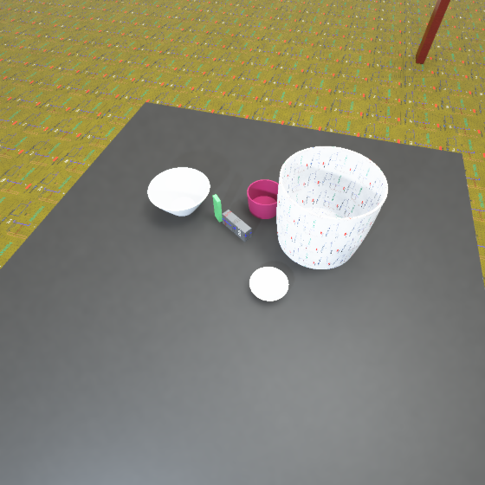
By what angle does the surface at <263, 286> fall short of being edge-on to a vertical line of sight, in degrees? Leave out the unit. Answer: 90
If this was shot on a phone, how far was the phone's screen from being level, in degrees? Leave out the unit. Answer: 37
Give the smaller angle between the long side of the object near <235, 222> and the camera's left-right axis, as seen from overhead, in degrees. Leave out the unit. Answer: 47
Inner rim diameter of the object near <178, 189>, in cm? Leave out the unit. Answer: 14.0
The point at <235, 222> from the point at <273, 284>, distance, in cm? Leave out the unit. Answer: 17.2
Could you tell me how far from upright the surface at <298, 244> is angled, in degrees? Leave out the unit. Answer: 4
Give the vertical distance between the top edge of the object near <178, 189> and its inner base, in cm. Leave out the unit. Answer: 6.2
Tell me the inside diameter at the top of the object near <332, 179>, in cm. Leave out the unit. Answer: 19.8
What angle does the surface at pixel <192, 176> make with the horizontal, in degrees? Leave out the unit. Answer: 59
